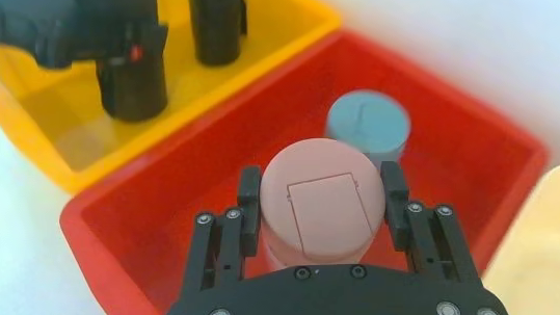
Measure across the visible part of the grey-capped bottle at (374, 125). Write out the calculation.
Actual span ≈ 4.8 cm
Edges: (334, 102), (405, 143)
Apparent span = √((405 − 334)² + (143 − 102)²) = 82 px
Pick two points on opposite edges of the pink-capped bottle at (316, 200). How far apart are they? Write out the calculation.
Actual span ≈ 4.8 cm
Edges: (261, 203), (385, 198)
Apparent span = √((385 − 261)² + (203 − 198)²) = 124 px
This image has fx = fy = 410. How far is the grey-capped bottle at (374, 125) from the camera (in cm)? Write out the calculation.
Depth = focal length × actual span / apparent span = 410 × 4.8 / 82 = 24.0 cm
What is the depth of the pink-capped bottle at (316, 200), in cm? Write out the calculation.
Depth = focal length × actual span / apparent span = 410 × 4.8 / 124 = 15.9 cm
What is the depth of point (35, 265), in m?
0.25
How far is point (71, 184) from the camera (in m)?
0.22
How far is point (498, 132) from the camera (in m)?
0.27
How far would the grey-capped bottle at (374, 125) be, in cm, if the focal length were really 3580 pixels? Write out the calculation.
Depth = focal length × actual span / apparent span = 3580 × 4.8 / 82 = 209.6 cm
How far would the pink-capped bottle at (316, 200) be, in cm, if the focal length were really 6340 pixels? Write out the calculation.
Depth = focal length × actual span / apparent span = 6340 × 4.8 / 124 = 245.4 cm
